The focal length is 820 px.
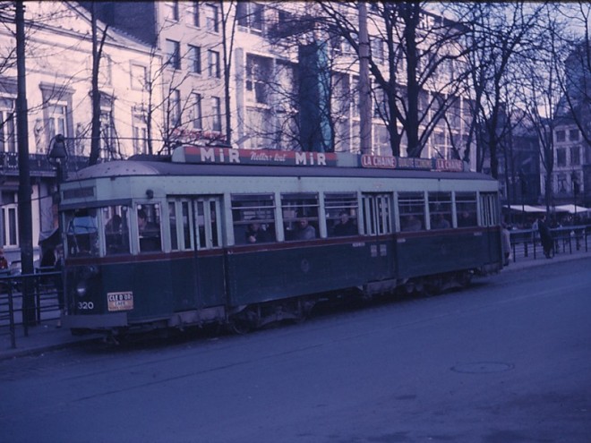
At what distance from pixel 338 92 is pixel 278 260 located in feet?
72.3

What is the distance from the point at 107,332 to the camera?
14211mm

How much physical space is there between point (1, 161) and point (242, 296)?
656 inches

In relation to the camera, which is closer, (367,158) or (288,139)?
(367,158)

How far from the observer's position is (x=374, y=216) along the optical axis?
18.8m

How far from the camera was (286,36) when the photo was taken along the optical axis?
24562 mm

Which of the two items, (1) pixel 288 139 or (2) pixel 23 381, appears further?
(1) pixel 288 139

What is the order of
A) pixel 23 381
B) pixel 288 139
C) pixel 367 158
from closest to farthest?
pixel 23 381
pixel 367 158
pixel 288 139

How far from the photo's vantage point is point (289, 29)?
24.9 m

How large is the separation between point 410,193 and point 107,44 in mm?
22485

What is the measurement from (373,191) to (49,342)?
25.5 ft

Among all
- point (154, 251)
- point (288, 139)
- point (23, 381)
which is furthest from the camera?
point (288, 139)

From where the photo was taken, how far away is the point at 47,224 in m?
38.0

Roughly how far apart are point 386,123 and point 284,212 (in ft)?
47.7

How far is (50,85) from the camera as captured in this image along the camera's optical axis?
35.4 m

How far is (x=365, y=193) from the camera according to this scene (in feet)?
60.4

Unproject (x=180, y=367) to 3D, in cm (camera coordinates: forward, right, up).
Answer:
(1200, -168, -212)

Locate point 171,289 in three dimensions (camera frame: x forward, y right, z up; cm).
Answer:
(1405, -211, -116)

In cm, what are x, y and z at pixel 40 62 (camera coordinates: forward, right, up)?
(3450, -1066, 667)

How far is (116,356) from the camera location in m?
13.6

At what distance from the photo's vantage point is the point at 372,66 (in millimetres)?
25922

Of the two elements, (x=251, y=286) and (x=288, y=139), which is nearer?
(x=251, y=286)

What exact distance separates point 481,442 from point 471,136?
26.5 metres
